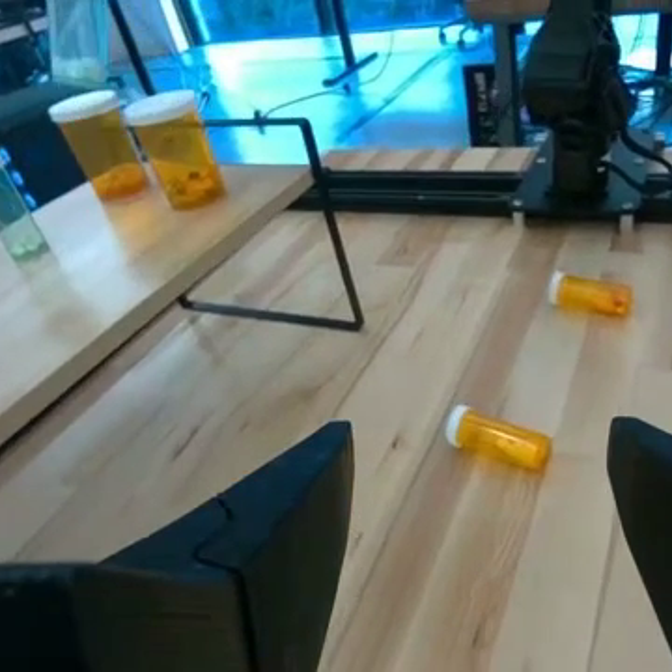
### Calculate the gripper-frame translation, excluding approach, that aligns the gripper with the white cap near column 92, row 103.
Left by 24.1 cm and up by 6.9 cm

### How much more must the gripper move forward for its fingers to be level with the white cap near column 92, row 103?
34.8 cm

